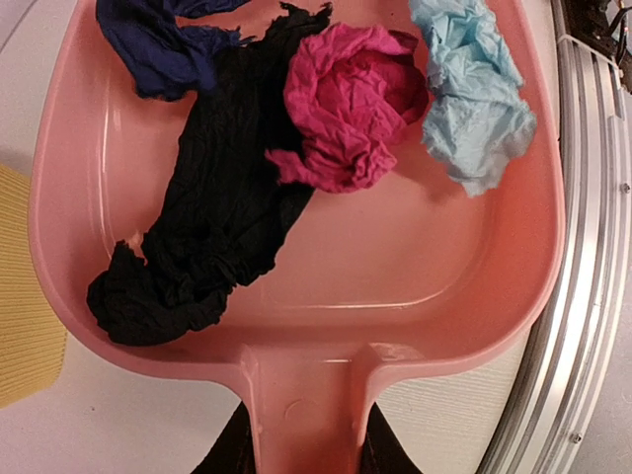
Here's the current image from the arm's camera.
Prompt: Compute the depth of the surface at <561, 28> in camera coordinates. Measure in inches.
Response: 10.5 inches.

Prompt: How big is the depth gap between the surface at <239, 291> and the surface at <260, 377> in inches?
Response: 1.2 inches.

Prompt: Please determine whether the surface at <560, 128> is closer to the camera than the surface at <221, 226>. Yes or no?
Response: No.

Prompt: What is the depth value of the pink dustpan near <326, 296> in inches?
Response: 3.9 inches.

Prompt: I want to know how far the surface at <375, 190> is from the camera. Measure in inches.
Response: 3.8 inches.

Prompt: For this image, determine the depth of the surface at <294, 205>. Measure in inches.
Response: 3.7 inches.

